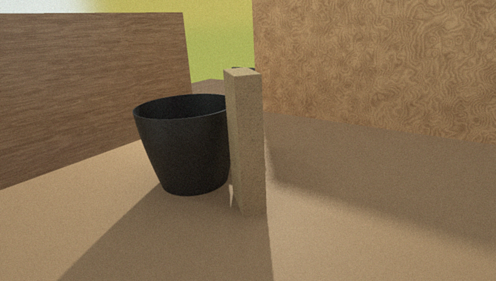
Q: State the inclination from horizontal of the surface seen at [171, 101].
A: 86°
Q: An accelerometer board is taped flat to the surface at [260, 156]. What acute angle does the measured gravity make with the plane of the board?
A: 0°
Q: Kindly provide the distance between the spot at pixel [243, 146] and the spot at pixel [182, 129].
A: 10.7 cm
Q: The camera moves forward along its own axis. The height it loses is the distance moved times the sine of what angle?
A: 21°
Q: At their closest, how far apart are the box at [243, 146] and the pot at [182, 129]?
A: 0.6 cm
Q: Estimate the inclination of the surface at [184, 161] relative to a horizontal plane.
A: 79°
